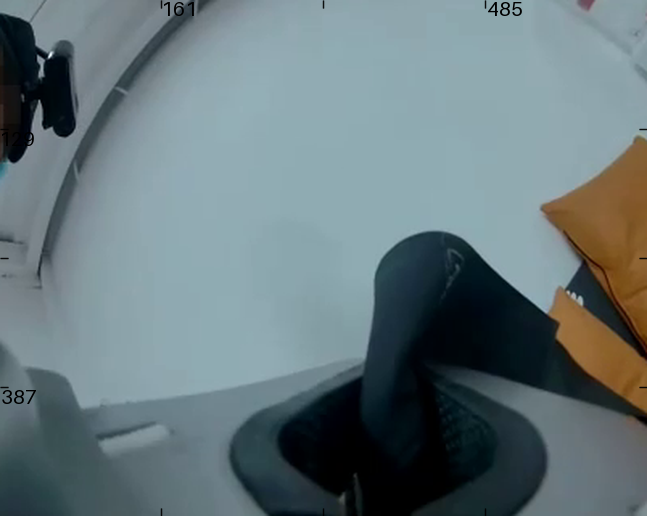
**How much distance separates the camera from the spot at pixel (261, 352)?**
Somewhere near 69.8 cm.

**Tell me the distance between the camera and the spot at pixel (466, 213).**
Around 51.2 cm.

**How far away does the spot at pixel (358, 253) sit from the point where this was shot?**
About 60.7 cm.

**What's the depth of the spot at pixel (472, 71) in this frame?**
Somewhere near 50.8 cm.

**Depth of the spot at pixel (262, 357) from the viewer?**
Estimated at 69.6 cm.

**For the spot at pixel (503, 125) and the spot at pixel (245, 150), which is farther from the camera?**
The spot at pixel (245, 150) is more distant.

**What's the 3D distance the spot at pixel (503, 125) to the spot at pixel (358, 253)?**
They're about 53.4 cm apart.

